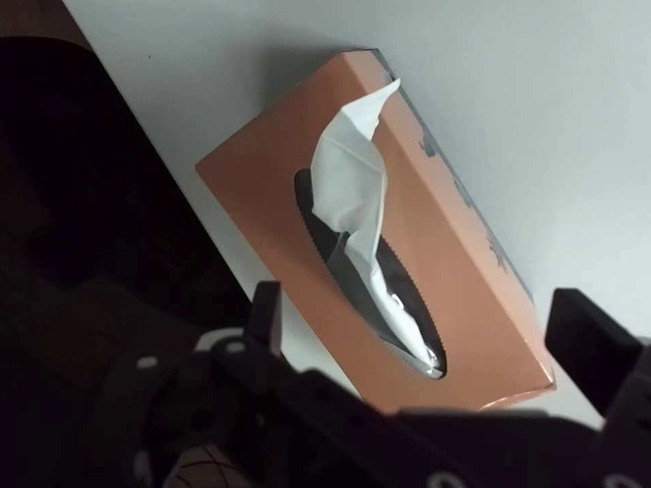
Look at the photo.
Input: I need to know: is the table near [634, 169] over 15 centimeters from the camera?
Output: yes
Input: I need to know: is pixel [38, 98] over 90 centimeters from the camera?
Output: no
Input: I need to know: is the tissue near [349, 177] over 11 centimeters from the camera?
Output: yes
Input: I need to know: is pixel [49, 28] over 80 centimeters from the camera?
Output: yes
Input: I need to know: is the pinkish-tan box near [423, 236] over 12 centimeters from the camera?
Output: yes
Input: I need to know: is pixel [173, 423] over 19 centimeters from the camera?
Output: no
